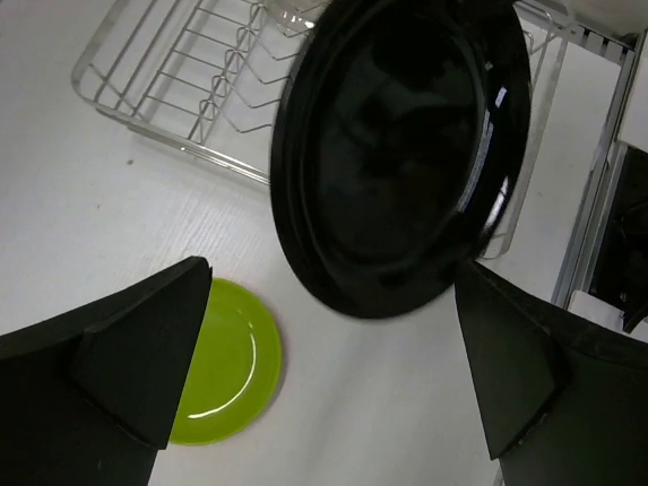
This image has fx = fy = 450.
1. remaining TCP advance to the green plate at pixel (232, 381)?
A. 11.6in B. 7.1in C. 4.3in D. 2.6in
D
2. Determine whether the gripper is lined up with the black plate at pixel (403, 119) to a tolerance of 2in.
A. No B. Yes
B
3. How far in front of the end effector tip, along its axis, is the rack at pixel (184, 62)?
A. 10.0in B. 14.6in
B
4. lateral offset of the rack from the gripper fingers?
A. 7.0in to the right B. 7.0in to the left
B
5. Checking alignment with the green plate at pixel (232, 381): does the arm go left or right?
A. right B. left
B
6. How much more must the gripper move forward for its fingers to be level with the black plate at pixel (403, 119)?
A. 3.0in B. 5.0in
A
